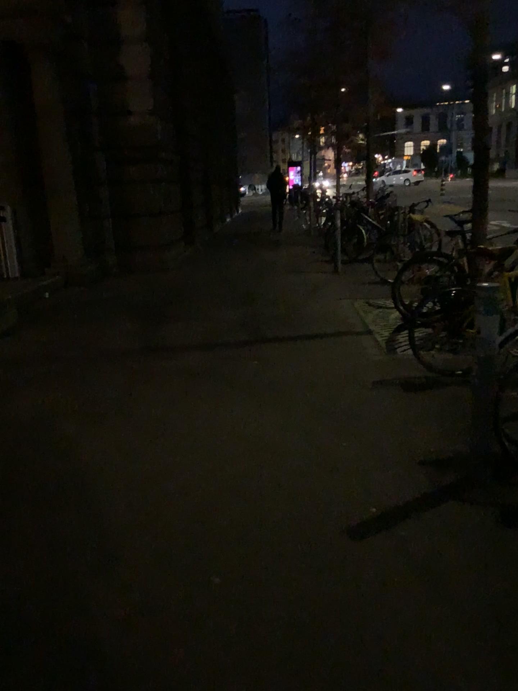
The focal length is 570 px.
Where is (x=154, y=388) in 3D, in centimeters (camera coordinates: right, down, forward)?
(-73, 36, 402)

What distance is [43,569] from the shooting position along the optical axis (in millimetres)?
2186

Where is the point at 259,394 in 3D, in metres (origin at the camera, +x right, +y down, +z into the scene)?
(0.01, 0.38, 3.89)

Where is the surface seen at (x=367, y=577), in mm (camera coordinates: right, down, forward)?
(402, 882, 2104)

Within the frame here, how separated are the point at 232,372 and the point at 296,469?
1.52 m

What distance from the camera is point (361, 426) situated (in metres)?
3.38

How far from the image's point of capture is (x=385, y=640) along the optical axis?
5.96ft

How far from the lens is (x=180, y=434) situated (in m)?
3.31

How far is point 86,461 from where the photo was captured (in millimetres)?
3027

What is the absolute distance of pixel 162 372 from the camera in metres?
4.34

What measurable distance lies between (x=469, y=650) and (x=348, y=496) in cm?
94

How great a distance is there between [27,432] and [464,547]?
2480mm

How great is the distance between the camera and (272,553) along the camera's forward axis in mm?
2258

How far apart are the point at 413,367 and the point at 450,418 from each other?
964 millimetres

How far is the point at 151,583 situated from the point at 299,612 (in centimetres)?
56

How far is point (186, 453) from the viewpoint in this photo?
3080 mm

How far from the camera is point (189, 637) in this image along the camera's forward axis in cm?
185

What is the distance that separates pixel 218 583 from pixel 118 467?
1065mm
